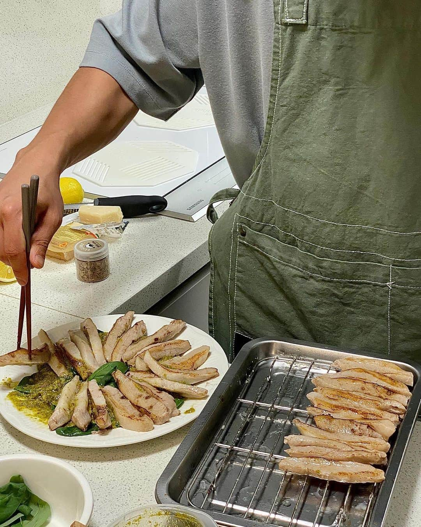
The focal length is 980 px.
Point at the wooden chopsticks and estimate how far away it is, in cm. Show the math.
Position in the image: (28, 232)
Opposite edges: (29, 359), (32, 175)
Size in the image = sqrt((32 - 29)^2 + (359 - 175)^2) = 184 px
Physical size ≈ 21.9 cm
Depth = focal length * physical size / size in the image = 980 * 21.9 / 184 = 116.6 cm
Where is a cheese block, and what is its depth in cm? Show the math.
Position in the image: (99, 214)
Opposite edges: (79, 214), (122, 214)
Size in the image = 122 - 79 = 43 px
Physical size ≈ 6.9 cm
Depth = focal length * physical size / size in the image = 980 * 6.9 / 43 = 157.3 cm
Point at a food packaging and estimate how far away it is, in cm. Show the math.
Position in the image: (66, 242)
Opposite edges: (46, 255), (86, 230)
Size in the image = sqrt((86 - 46)^2 + (255 - 230)^2) = 47 px
Physical size ≈ 7.1 cm
Depth = focal length * physical size / size in the image = 980 * 7.1 / 47 = 148.0 cm
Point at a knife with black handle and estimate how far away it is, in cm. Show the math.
Position in the image: (126, 205)
Opposite edges: (64, 206), (166, 204)
Size in the image = sqrt((166 - 64)^2 + (206 - 204)^2) = 102 px
Physical size ≈ 16.8 cm
Depth = focal length * physical size / size in the image = 980 * 16.8 / 102 = 161.4 cm
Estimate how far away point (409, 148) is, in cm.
116.6
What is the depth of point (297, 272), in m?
1.253
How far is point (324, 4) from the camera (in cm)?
115.3
